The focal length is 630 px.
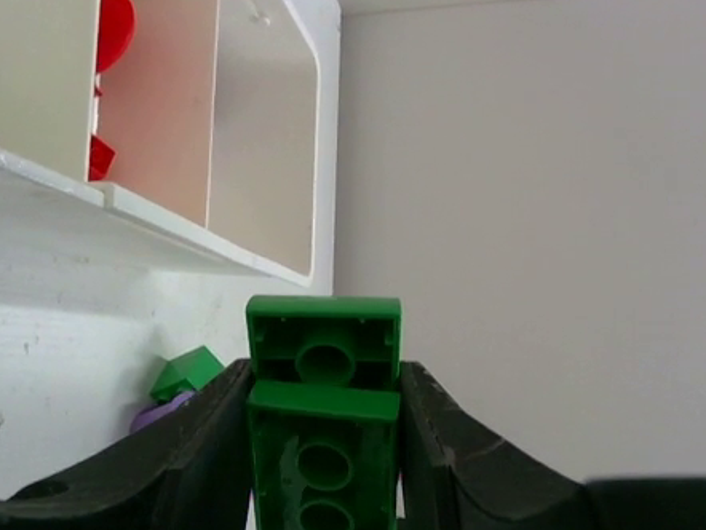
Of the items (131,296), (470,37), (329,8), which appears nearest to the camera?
(131,296)

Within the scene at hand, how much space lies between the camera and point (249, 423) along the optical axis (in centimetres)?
12.8

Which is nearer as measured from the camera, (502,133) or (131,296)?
(131,296)

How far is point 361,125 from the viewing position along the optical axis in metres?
0.880

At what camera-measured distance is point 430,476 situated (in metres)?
0.086

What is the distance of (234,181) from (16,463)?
0.189 metres

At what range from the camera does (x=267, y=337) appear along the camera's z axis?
135mm

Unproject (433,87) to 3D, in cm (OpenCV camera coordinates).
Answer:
(11.1, -24.3, 87.1)

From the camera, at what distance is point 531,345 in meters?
0.787

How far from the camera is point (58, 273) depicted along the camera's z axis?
28.6 cm

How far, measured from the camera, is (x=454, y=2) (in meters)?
0.879

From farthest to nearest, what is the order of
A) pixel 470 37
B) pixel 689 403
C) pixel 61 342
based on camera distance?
pixel 470 37
pixel 689 403
pixel 61 342

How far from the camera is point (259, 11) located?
0.323m

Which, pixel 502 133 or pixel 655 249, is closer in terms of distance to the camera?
pixel 655 249

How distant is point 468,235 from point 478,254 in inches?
1.13

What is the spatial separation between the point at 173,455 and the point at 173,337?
0.314 meters

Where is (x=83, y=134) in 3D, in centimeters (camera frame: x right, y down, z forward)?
(-8.5, -4.1, 20.0)

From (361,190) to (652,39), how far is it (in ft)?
1.410

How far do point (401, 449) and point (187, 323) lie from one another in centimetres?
30.2

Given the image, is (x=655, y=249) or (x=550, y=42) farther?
(x=550, y=42)

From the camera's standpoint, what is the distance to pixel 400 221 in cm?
84.6

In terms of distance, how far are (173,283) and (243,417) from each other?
0.283 metres

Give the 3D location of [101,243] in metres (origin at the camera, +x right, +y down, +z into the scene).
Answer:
(-0.099, -0.008, 0.248)
